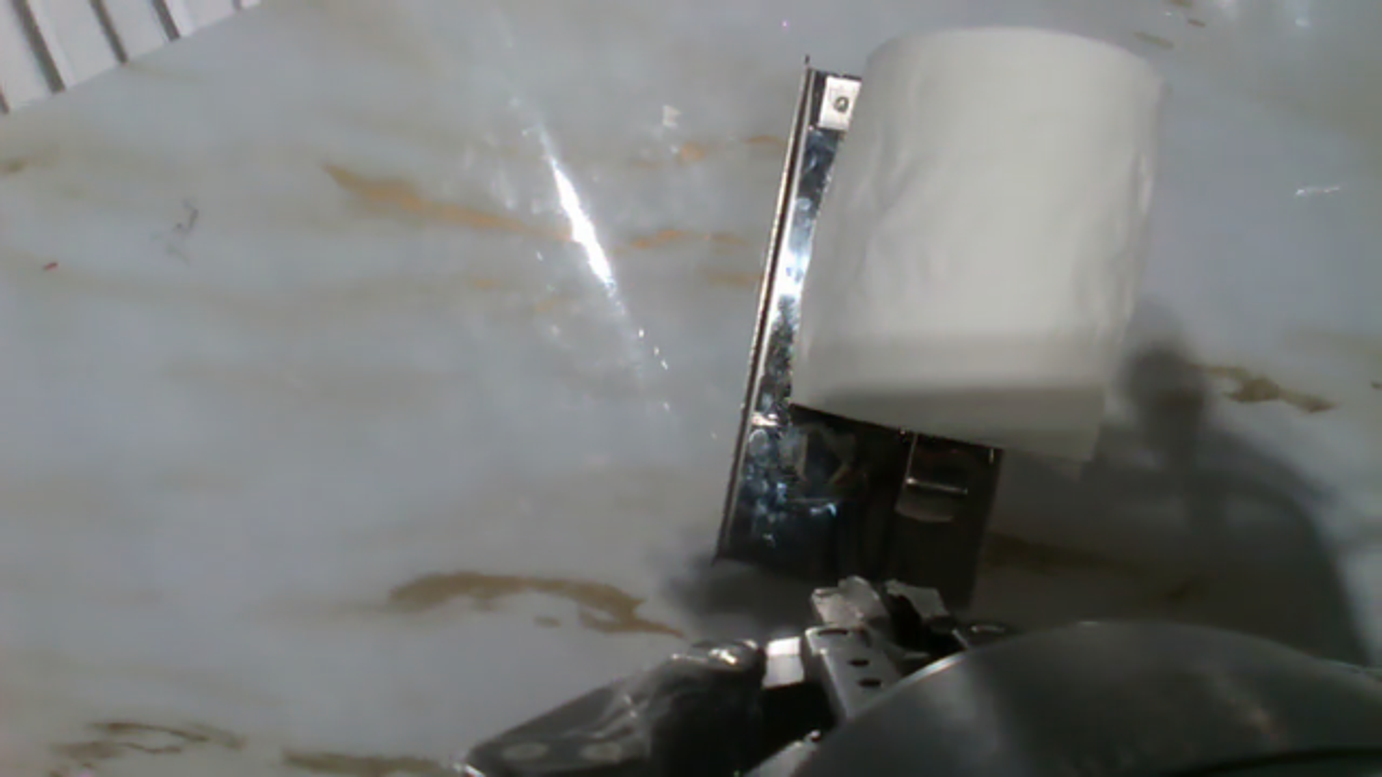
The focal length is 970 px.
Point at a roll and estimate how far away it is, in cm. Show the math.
Location: (977, 255)
Endpoints: (825, 200), (1141, 263)
Size in pixels = √((1141 − 825)² + (263 − 200)²) = 322 px
True size ≈ 8.8 cm
Distance from the camera = focal length × true size / size in pixels = 970 × 8.8 / 322 = 26.5 cm
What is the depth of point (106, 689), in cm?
36.5
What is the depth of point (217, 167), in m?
0.352
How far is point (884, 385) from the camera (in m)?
0.261
